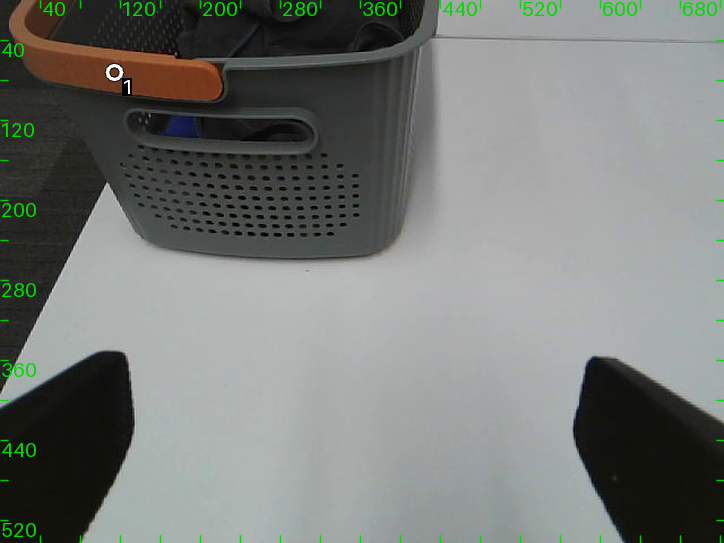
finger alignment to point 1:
Left 137 mm, up 52 mm.
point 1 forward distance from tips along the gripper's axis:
238 mm.
